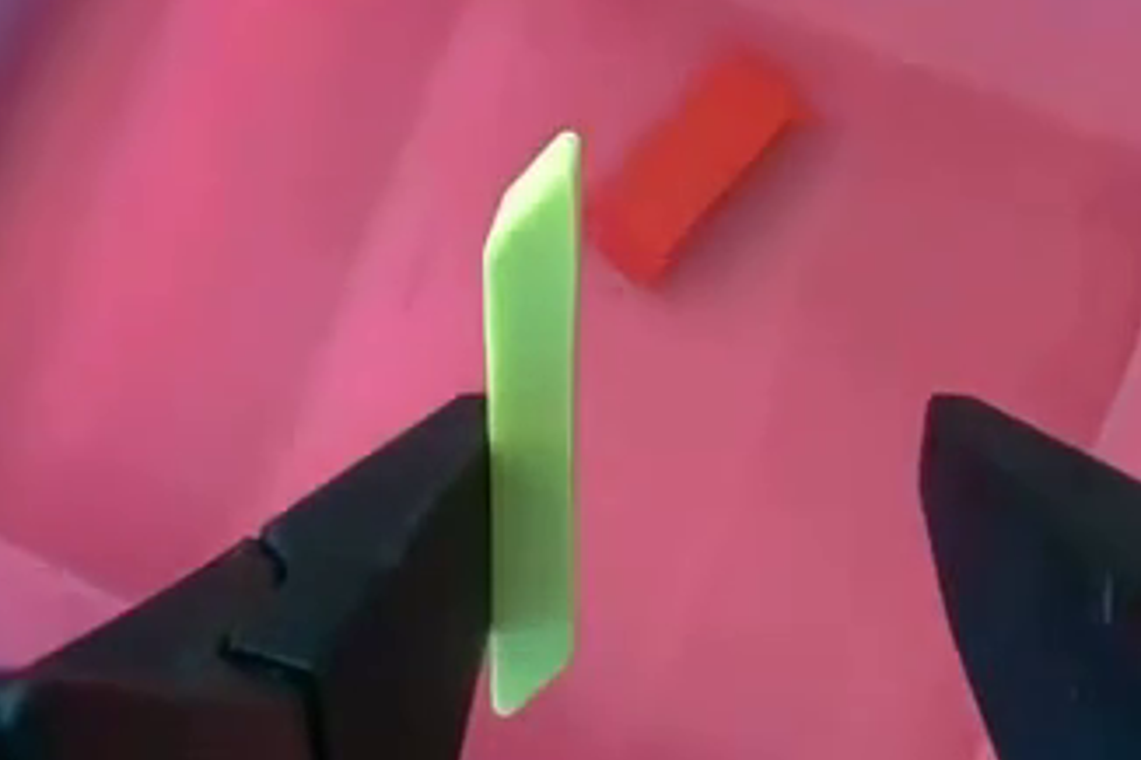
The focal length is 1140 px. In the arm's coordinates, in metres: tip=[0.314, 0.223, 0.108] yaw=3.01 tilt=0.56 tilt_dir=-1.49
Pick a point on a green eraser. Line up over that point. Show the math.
Green eraser: at (530, 422)
Going straight down, the gripper lands at: (762, 466)
Error right in the image ≈ -0.017 m
Error up in the image ≈ 0.003 m
Image right, in the arm's axes = (cos(yaw), sin(yaw)) = (cos(3.01), sin(3.01)) = (-0.991, 0.131)
Image up, in the arm's axes = (-sin(yaw), cos(yaw)) = (-0.131, -0.991)
Move = error right · image right + error up · image up = -0.017 · (-0.991, 0.131) + 0.003 · (-0.131, -0.991) = (0.016, -0.005) m
Target = tip + move = (0.314, 0.223) + (0.016, -0.005) = (0.330, 0.218) m
Distance to move = √(0.016² + (-0.005)²) = 0.017 m
Lined up before the move (within 0.02 m)? 0.017 < 0.02, so yes
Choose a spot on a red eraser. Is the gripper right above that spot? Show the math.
Red eraser: at (687, 169)
Going straight down, the gripper lands at: (762, 466)
Error right in the image ≈ -0.014 m
Error up in the image ≈ 0.059 m
Image right, in the arm's axes = (cos(yaw), sin(yaw)) = (cos(3.01), sin(3.01)) = (-0.991, 0.131)
Image up, in the arm's axes = (-sin(yaw), cos(yaw)) = (-0.131, -0.991)
Move = error right · image right + error up · image up = -0.014 · (-0.991, 0.131) + 0.059 · (-0.131, -0.991) = (0.006, -0.060) m
Target = tip + move = (0.314, 0.223) + (0.006, -0.060) = (0.320, 0.163) m
Distance to move = √(0.006² + (-0.060)²) = 0.060 m
Lined up (within 0.02 m)? 0.060 ≥ 0.02, so no
